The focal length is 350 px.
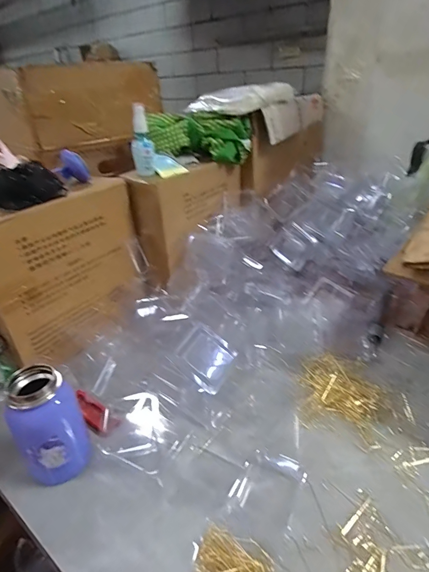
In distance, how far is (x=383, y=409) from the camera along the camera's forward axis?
0.490m

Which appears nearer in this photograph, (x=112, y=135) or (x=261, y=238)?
(x=261, y=238)

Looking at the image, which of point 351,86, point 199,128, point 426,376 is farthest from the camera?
point 351,86

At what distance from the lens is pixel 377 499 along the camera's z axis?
0.397m

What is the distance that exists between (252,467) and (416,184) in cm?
73.0

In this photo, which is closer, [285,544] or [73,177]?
[285,544]

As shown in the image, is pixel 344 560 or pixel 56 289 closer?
pixel 344 560

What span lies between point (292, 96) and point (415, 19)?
30.1cm

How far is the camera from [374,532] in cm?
36.8

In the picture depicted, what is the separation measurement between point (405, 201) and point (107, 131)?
71.4 cm

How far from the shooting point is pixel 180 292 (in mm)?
679

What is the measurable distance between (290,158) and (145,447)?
0.775m

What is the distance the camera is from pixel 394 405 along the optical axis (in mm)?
495

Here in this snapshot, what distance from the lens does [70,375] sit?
0.580 meters

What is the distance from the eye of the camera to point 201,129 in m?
0.720

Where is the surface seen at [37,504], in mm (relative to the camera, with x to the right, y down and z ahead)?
(-212, 261, 418)

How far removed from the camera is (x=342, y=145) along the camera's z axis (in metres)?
0.980

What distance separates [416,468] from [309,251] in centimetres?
44.0

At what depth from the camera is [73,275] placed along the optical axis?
602mm

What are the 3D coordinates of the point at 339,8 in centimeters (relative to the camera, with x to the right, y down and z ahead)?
(30.9, -68.7, 86.4)

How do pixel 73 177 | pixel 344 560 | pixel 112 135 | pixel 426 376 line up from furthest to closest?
1. pixel 112 135
2. pixel 73 177
3. pixel 426 376
4. pixel 344 560

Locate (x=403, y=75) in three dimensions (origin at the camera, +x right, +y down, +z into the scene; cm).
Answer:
(44.6, -49.8, 82.7)

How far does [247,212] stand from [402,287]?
14.13 inches
